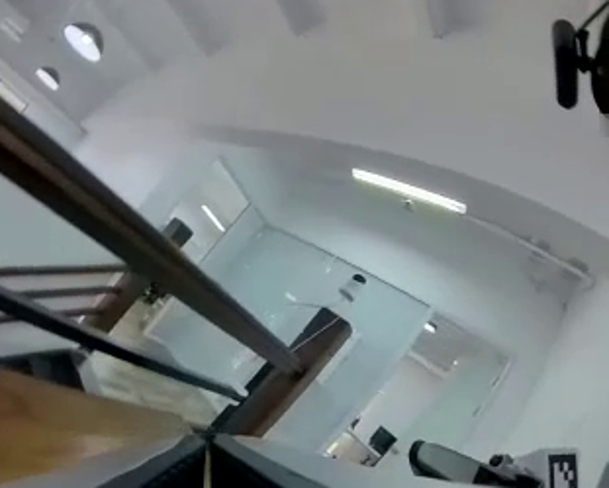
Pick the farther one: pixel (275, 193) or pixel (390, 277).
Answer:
pixel (275, 193)
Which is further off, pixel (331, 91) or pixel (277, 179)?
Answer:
pixel (277, 179)
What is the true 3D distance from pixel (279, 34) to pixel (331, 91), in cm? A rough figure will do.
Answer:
154
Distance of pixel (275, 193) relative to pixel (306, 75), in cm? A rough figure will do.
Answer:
204
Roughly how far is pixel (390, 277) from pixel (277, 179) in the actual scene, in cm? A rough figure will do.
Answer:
202
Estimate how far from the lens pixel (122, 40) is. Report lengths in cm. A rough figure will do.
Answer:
373
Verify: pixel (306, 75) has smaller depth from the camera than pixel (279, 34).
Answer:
Yes
